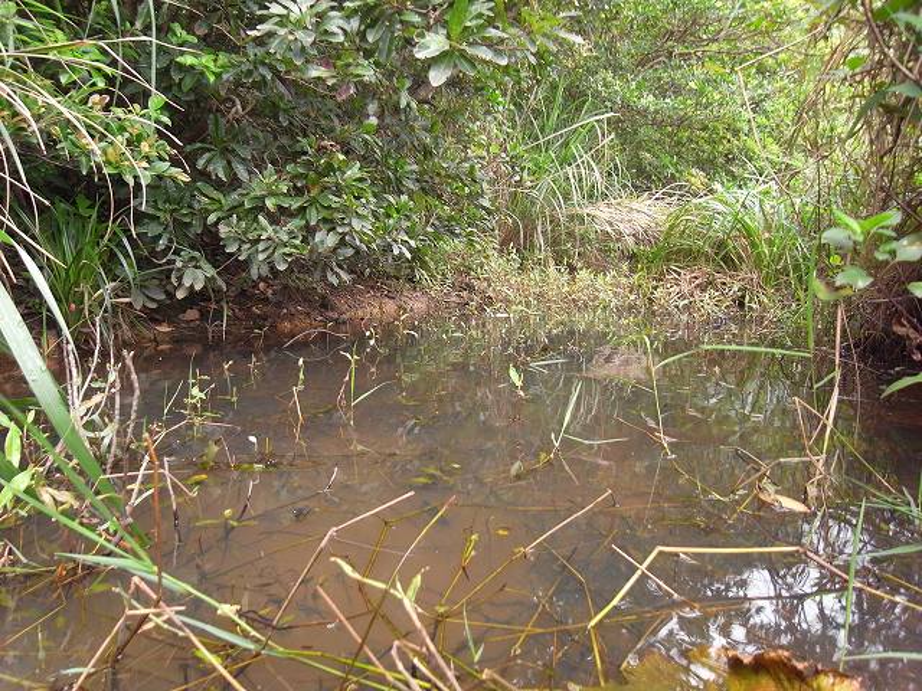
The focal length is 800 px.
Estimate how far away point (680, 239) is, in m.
3.75
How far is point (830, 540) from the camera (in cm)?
139.4
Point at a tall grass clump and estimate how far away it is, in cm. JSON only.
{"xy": [569, 180], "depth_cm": 439.7}
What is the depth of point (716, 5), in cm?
523.2
